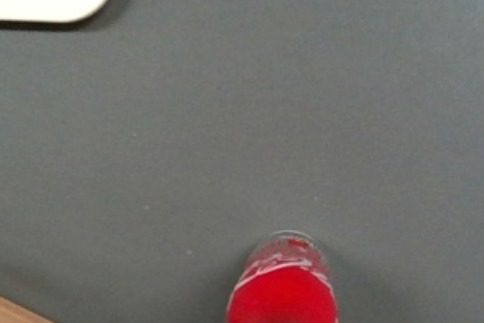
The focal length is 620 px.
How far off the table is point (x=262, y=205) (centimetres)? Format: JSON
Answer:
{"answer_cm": 0}
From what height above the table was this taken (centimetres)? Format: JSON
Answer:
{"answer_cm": 39}
